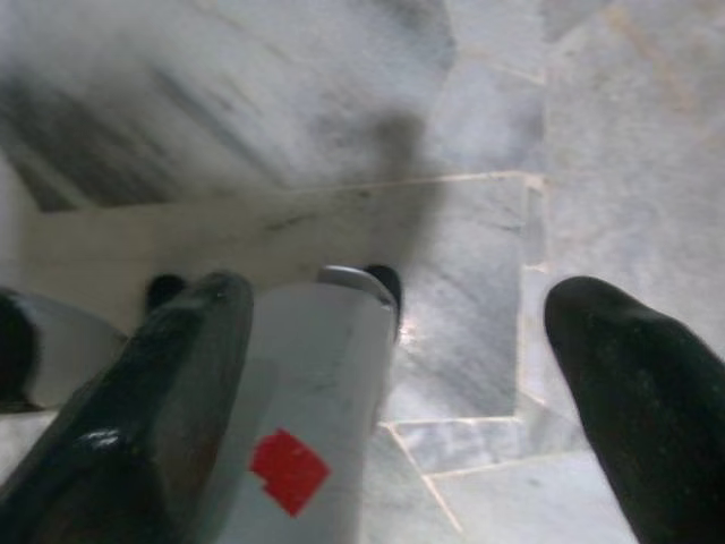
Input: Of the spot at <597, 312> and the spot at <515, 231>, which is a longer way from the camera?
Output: The spot at <515, 231>
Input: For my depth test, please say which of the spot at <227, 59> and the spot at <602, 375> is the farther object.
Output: The spot at <227, 59>
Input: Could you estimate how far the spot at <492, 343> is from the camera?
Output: Roughly 61.1 centimetres
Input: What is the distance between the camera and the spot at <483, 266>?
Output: Roughly 60.5 centimetres
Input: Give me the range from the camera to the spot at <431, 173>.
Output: Roughly 60.1 centimetres
